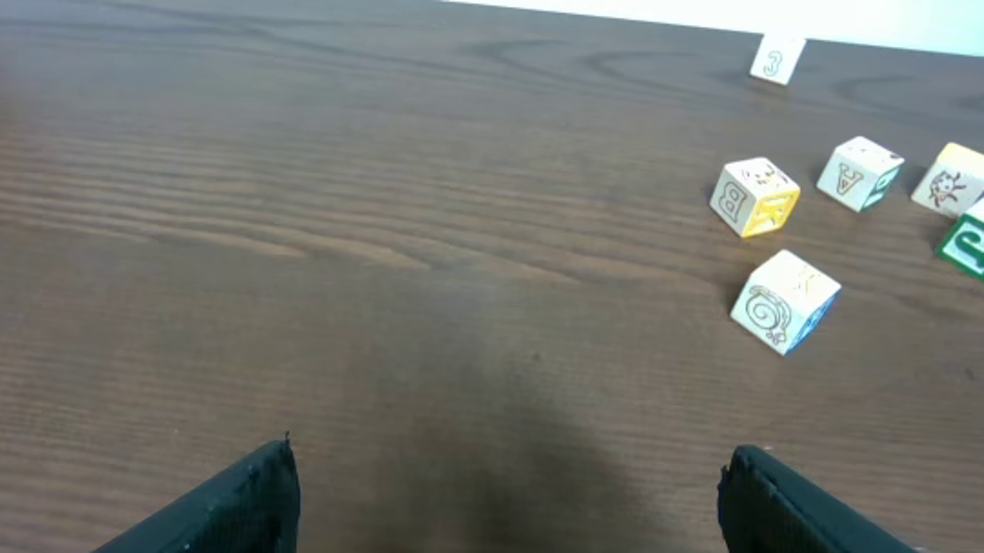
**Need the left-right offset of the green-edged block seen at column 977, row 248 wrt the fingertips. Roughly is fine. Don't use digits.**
right by ten inches

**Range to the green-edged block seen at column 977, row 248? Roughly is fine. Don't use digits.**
twelve inches

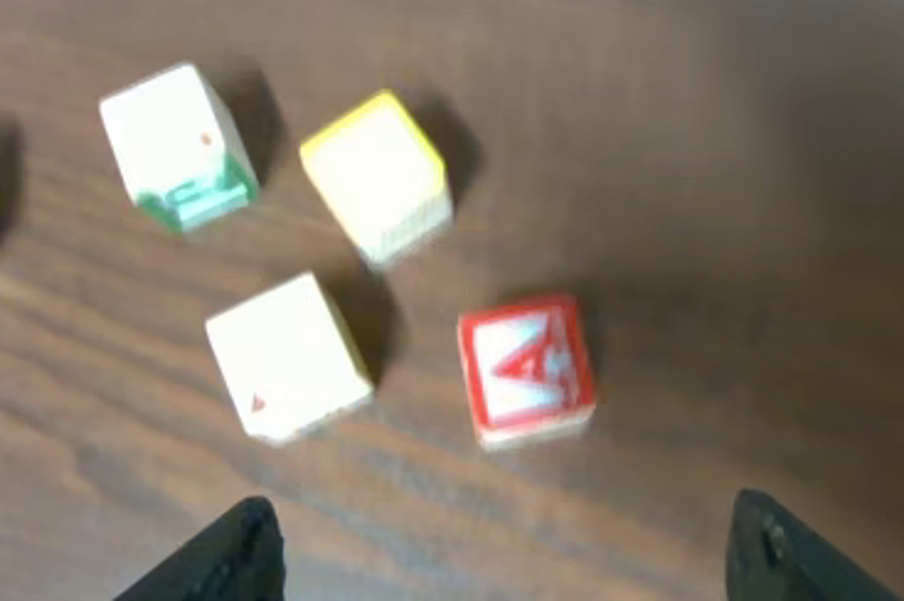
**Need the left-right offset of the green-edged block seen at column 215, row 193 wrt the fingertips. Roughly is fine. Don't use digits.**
left by three inches

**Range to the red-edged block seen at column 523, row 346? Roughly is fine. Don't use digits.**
eight inches

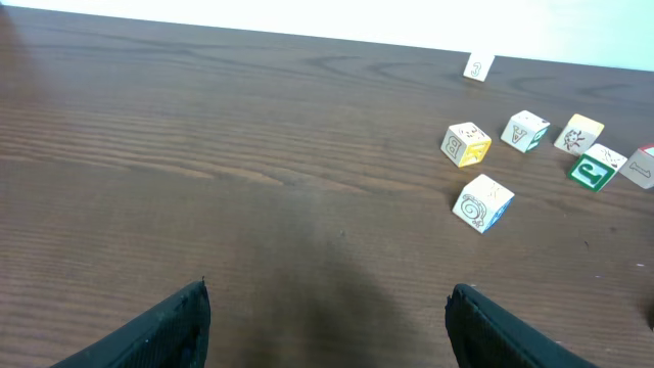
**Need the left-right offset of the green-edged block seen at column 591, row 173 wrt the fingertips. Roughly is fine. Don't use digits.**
right by ten inches

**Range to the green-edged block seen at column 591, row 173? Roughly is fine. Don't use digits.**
twelve inches

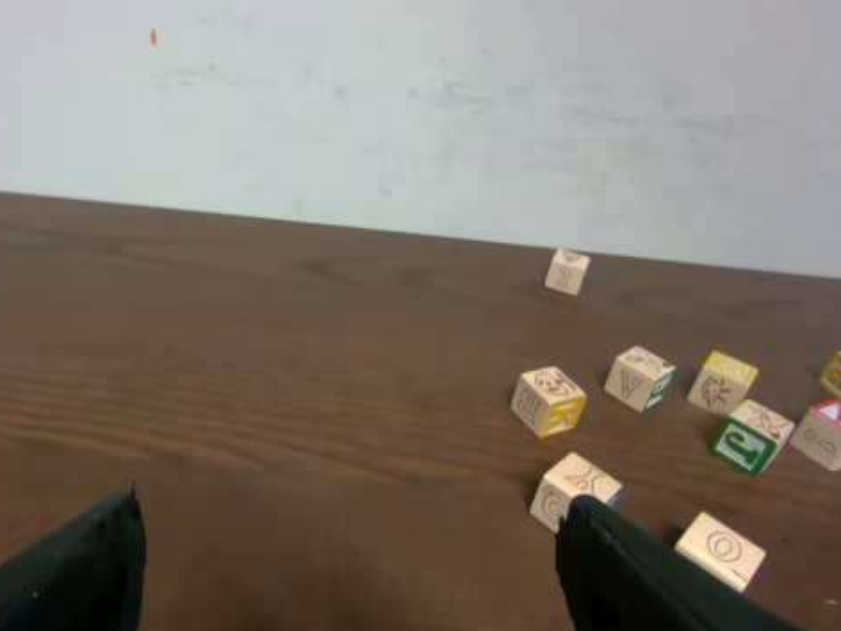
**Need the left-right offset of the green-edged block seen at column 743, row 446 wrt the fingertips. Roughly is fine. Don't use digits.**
right by nine inches

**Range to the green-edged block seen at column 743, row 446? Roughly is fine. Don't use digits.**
fourteen inches

